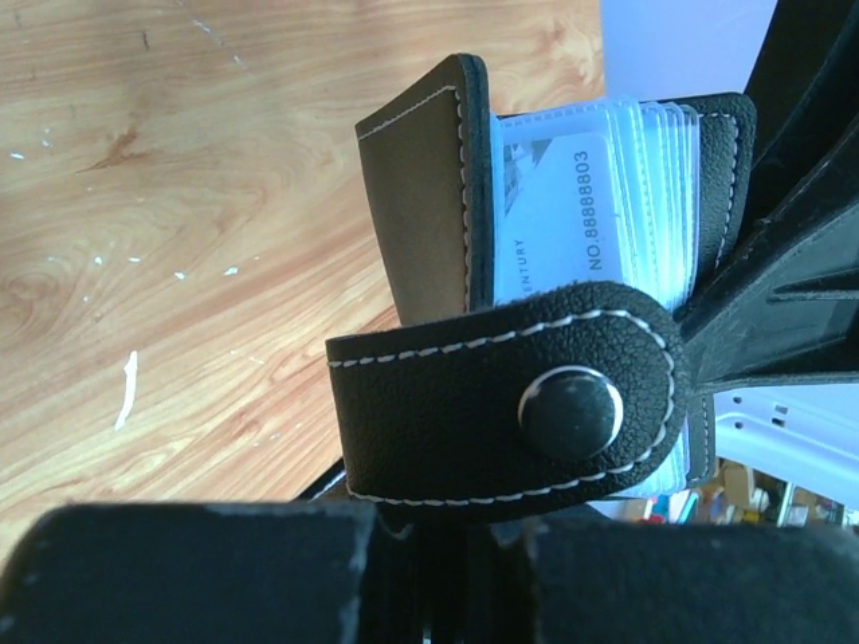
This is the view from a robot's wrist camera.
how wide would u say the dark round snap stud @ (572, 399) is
1.2 cm

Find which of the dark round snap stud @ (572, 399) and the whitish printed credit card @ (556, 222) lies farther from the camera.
The whitish printed credit card

